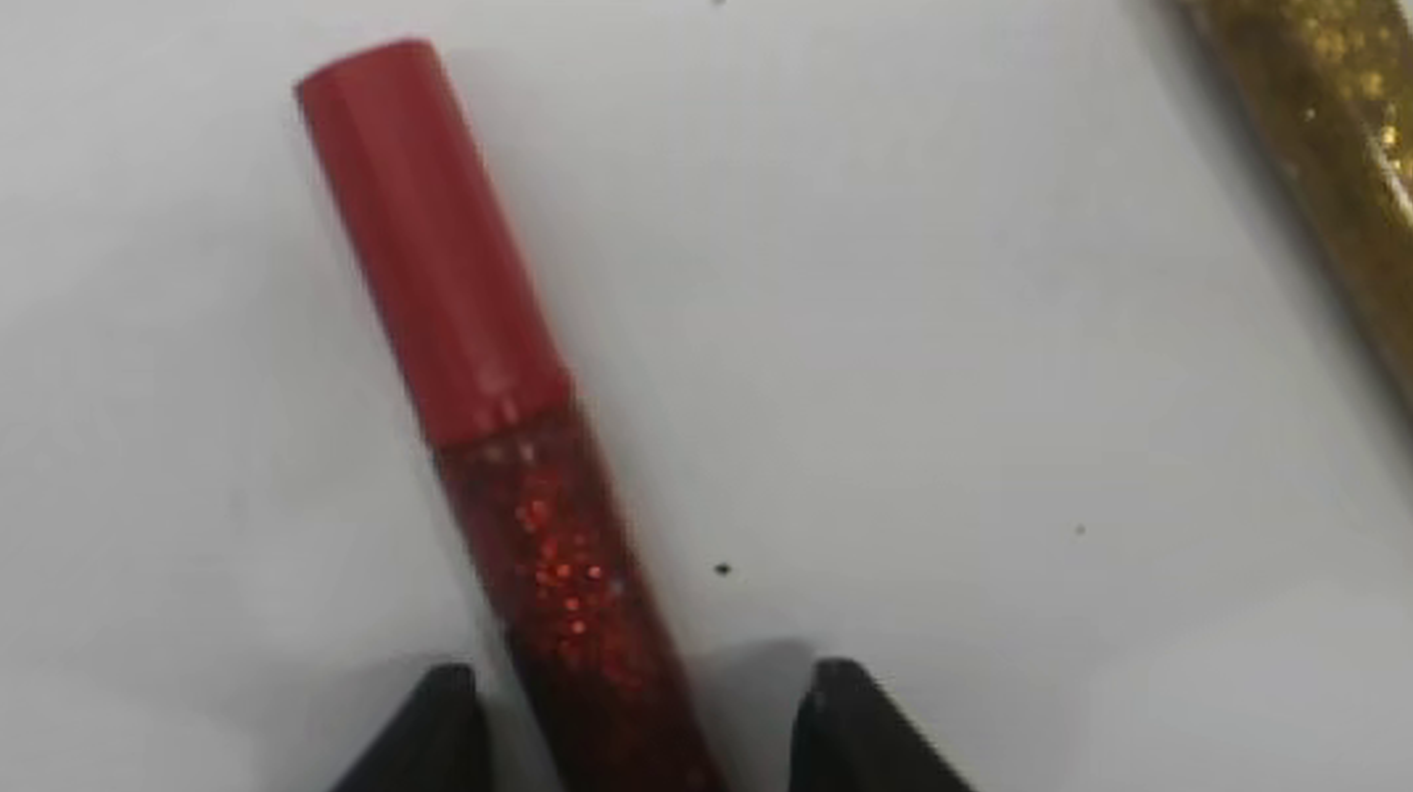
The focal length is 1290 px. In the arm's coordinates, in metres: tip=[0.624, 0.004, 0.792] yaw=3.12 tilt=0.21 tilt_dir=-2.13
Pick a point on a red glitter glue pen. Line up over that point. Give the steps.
Red glitter glue pen: at (524, 508)
Where the gripper would land: (634, 701)
Gap right in the picture ≈ -0.009 m
Gap up in the picture ≈ 0.022 m
Picture right, in the arm's axes = (cos(yaw), sin(yaw)) = (cos(3.12), sin(3.12)) = (-1.000, 0.022)
Picture up, in the arm's axes = (-sin(yaw), cos(yaw)) = (-0.022, -1.000)
Move = gap right × picture right + gap up × picture up = -0.009 × (-1.000, 0.022) + 0.022 × (-0.022, -1.000) = (0.009, -0.022) m
Target = tip + move = (0.624, 0.004) + (0.009, -0.022) = (0.633, -0.018) m
Distance to move = √(0.009² + (-0.022)²) = 0.024 m
Lined up before moving (within 0.02 m)? 0.024 ≥ 0.02, so no
